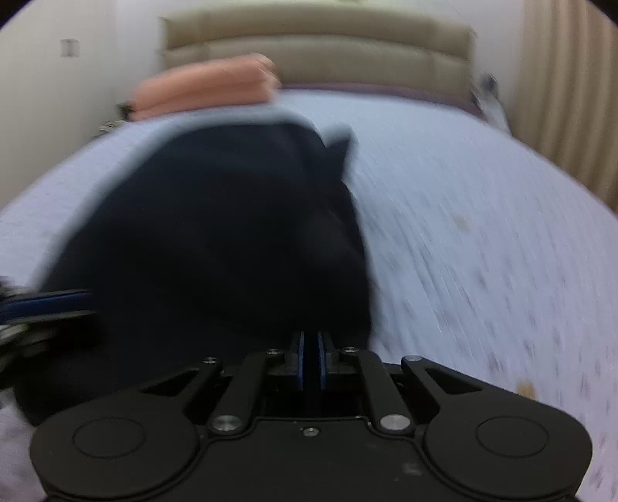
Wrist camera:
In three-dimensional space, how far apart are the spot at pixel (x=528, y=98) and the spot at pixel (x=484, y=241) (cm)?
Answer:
192.1
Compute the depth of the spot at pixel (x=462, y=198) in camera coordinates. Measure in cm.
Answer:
34.6
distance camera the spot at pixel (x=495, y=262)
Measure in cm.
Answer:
23.6
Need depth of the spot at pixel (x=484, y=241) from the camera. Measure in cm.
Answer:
26.5
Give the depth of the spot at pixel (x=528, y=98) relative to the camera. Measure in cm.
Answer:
124.3
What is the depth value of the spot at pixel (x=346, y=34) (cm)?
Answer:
119.9
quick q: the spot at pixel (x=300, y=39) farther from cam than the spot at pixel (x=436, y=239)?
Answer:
Yep
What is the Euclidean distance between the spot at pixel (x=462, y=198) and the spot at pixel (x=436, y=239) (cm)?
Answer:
13.6
